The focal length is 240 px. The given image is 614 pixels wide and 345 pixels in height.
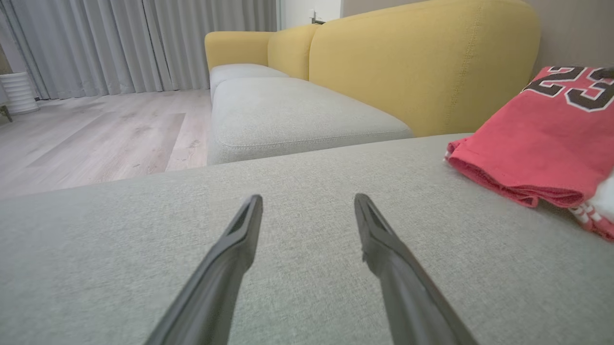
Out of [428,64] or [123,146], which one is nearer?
[428,64]

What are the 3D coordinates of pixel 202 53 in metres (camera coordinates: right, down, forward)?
(-1.347, -1.652, 2.954)

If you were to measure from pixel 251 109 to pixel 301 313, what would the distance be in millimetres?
625

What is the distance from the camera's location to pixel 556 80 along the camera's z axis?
0.272 meters

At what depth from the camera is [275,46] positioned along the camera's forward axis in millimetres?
2110

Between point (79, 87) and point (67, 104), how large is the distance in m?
0.481

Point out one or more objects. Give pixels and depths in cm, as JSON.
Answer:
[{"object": "garment", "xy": [537, 139], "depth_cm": 25.4}, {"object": "yellow sofa backrest", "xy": [422, 63], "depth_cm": 66.8}]

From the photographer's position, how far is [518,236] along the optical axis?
0.647ft

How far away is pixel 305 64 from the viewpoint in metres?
1.526

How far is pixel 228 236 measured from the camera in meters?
0.077

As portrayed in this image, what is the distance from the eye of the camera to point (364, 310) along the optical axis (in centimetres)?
14.2

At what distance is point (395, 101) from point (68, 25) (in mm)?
3638

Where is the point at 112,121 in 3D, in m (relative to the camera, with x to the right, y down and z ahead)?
(-1.537, -0.477, 1.793)

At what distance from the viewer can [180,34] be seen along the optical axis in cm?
279.1

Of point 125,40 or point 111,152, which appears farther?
point 125,40

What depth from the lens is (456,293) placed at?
0.501 ft

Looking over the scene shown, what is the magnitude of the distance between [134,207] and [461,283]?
0.297 m
